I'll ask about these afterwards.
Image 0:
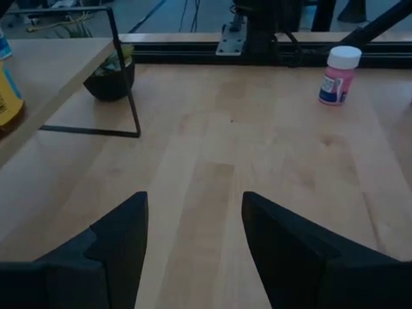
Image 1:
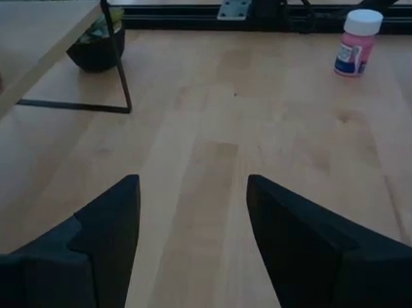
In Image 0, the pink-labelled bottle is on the right.
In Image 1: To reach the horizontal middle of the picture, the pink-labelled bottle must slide left.
